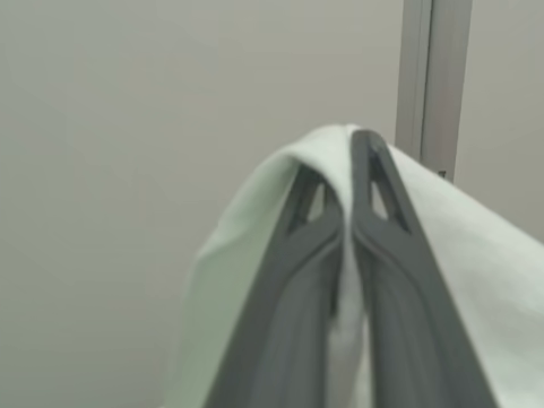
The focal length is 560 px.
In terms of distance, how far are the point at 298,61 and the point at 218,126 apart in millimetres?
92

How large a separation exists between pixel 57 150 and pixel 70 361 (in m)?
0.210

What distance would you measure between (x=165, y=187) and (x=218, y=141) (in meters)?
0.063

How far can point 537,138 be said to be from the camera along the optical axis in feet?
1.860

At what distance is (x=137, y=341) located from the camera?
0.587m

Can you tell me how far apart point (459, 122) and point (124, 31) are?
330 millimetres

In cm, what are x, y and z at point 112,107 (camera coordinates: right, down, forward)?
(-13.5, -8.2, 49.2)

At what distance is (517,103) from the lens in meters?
0.547

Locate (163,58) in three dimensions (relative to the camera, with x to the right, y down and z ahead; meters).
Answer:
(-0.093, -0.124, 0.481)

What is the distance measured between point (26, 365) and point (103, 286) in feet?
0.342

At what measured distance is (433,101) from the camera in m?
0.537

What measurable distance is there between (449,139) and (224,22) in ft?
0.840

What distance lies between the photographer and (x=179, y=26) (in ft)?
1.545

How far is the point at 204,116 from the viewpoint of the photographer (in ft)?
1.661

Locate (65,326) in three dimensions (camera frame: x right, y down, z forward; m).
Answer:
(-0.188, 0.111, 0.568)

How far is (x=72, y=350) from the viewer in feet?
1.905

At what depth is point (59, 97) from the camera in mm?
482

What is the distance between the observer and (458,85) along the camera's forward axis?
53.1 centimetres
